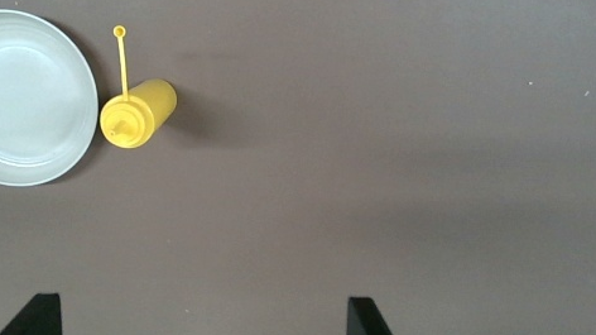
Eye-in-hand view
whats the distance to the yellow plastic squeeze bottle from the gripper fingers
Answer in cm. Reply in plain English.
The separation between the fingertips and the yellow plastic squeeze bottle measures 26.9cm.
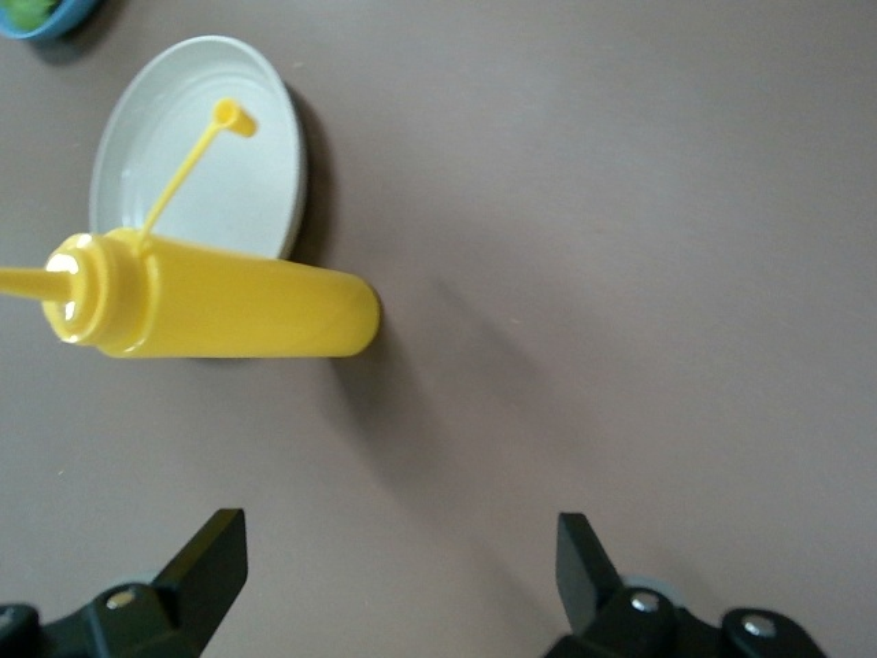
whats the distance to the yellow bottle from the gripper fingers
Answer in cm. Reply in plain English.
The separation between the fingertips and the yellow bottle measures 11.5cm.
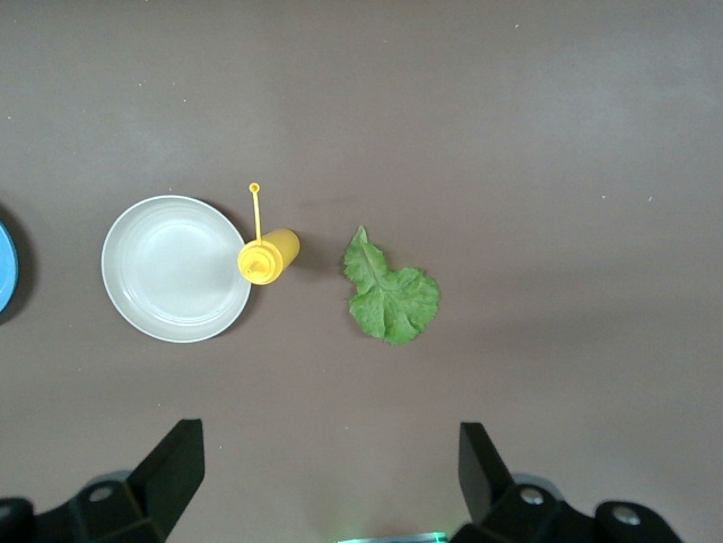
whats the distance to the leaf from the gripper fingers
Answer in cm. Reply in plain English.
The separation between the fingertips and the leaf measures 44.3cm.
